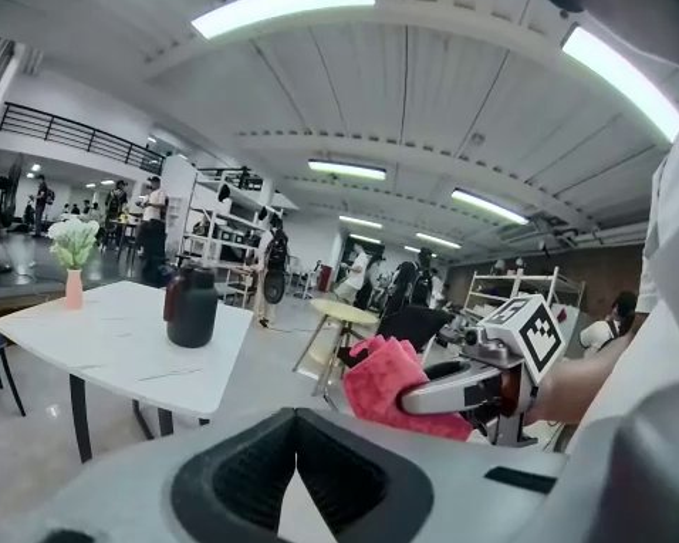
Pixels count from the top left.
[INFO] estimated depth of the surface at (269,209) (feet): 13
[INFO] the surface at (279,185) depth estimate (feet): 17
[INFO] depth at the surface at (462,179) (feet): 11
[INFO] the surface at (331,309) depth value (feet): 6
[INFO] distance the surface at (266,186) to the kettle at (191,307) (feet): 16
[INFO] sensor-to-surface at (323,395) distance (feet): 5
